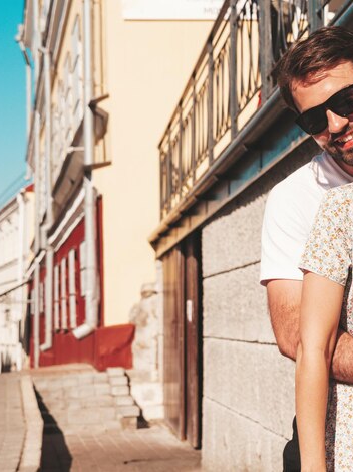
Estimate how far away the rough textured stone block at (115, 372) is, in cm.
1552.3
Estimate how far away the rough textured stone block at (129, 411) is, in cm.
1406.2
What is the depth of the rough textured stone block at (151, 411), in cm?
1456.2
